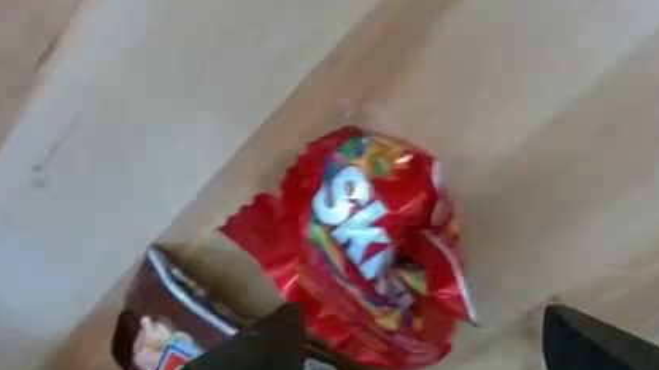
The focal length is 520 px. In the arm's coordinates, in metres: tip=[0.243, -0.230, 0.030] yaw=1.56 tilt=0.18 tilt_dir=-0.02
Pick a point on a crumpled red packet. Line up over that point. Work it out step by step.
Crumpled red packet: pixel (367, 248)
Spot straight below the gripper: (423, 292)
Gap right in the image ≈ -0.012 m
Gap up in the image ≈ 0.015 m
Image right, in the arm's axes = (cos(yaw), sin(yaw)) = (cos(1.56), sin(1.56)) = (0.011, 1.000)
Image up, in the arm's axes = (-sin(yaw), cos(yaw)) = (-1.000, 0.011)
Move = gap right · image right + gap up · image up = -0.012 · (0.011, 1.000) + 0.015 · (-1.000, 0.011) = (-0.015, -0.012) m
Goal = tip + move = (0.243, -0.230) + (-0.015, -0.012) = (0.228, -0.242) m
Length of the move = √((-0.015)² + (-0.012)²) = 0.019 m
Already lined up (within 0.02 m)? 0.019 < 0.02, so yes
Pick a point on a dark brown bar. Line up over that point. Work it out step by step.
Dark brown bar: pixel (192, 318)
Spot straight below the gripper: (423, 292)
Gap right in the image ≈ -0.060 m
Gap up in the image ≈ -0.017 m
Image right, in the arm's axes = (cos(yaw), sin(yaw)) = (cos(1.56), sin(1.56)) = (0.011, 1.000)
Image up, in the arm's axes = (-sin(yaw), cos(yaw)) = (-1.000, 0.011)
Move = gap right · image right + gap up · image up = -0.060 · (0.011, 1.000) + (-0.017) · (-1.000, 0.011) = (0.016, -0.060) m
Goal = tip + move = (0.243, -0.230) + (0.016, -0.060) = (0.259, -0.290) m
Length of the move = √(0.016² + (-0.060)²) = 0.062 m
Already lined up (within 0.02 m)? 0.062 ≥ 0.02, so no
